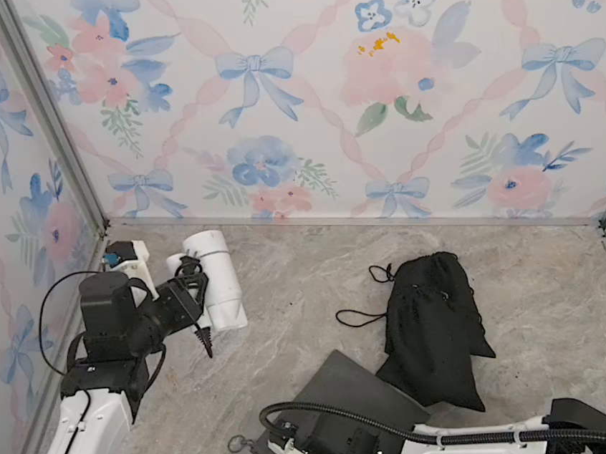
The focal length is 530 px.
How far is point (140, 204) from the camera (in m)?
1.235
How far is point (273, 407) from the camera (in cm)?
66.0
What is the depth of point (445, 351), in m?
0.915
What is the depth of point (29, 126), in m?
0.987
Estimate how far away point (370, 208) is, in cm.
123.8
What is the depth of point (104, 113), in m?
1.042
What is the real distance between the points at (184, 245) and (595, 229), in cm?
94.8
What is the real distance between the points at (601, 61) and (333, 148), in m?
0.518
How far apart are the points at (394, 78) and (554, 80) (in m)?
0.299
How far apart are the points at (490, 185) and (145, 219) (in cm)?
79.4
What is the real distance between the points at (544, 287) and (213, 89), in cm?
77.3
